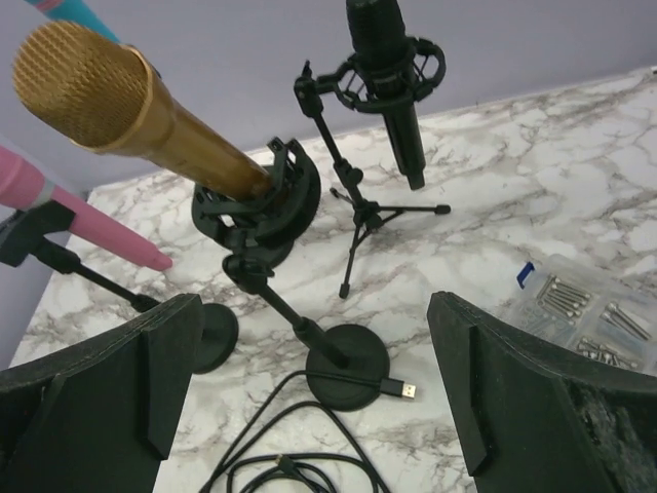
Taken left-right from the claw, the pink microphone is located 25.4cm left.
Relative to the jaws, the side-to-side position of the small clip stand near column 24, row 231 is 27.5cm left.
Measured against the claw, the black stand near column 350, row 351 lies right.
